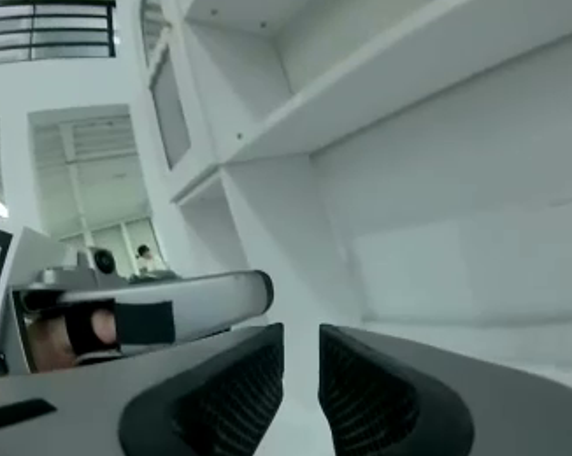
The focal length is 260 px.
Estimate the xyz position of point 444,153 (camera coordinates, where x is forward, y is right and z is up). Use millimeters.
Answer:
(391, 268, 123)

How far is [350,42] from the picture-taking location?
0.436 metres

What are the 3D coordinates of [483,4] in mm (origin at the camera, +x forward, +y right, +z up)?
(135, 157, 176)

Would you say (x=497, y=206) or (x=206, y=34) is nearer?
(x=497, y=206)

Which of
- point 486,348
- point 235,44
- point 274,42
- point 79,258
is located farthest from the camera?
point 274,42

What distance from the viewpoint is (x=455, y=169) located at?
0.386 metres

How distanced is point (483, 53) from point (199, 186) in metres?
0.532

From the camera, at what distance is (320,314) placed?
1.737 ft

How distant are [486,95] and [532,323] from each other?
387mm

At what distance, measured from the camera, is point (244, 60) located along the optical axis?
503 millimetres

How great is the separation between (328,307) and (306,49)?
1.865 ft

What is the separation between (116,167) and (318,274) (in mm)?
3245

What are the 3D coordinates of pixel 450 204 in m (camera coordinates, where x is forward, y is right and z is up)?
(0.410, 0.284, 0.037)

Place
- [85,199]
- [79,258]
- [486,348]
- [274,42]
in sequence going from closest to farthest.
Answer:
1. [79,258]
2. [486,348]
3. [274,42]
4. [85,199]

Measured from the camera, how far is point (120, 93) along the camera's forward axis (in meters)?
1.752

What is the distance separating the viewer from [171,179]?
0.608m

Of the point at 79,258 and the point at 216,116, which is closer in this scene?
the point at 79,258

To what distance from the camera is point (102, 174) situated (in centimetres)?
280.6

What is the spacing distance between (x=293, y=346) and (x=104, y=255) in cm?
39.1

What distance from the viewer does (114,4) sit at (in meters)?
1.780

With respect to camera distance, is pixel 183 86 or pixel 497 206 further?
pixel 183 86

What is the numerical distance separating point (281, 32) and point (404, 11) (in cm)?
31.3

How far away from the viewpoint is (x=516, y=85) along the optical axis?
0.898 ft
